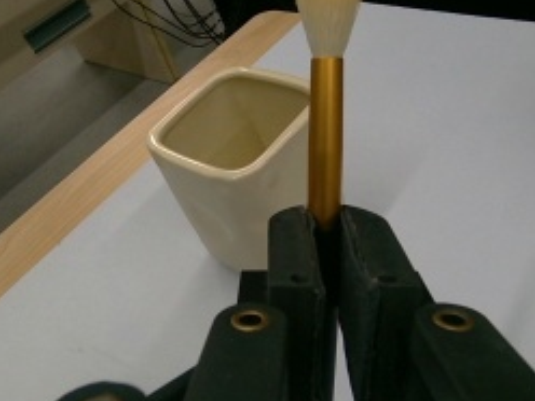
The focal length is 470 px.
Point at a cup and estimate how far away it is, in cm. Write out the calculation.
Location: (229, 139)
Endpoints: (222, 261), (230, 69)
Apparent size = sqrt((230 - 222)^2 + (261 - 69)^2) = 192 px
Actual size ≈ 11.8 cm
Distance from the camera = focal length * actual size / apparent size = 470 * 11.8 / 192 = 28.9 cm
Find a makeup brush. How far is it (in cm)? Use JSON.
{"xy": [322, 9], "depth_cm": 9.6}
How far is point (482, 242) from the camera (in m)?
0.291
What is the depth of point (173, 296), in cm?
31.9
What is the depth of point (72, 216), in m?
0.427
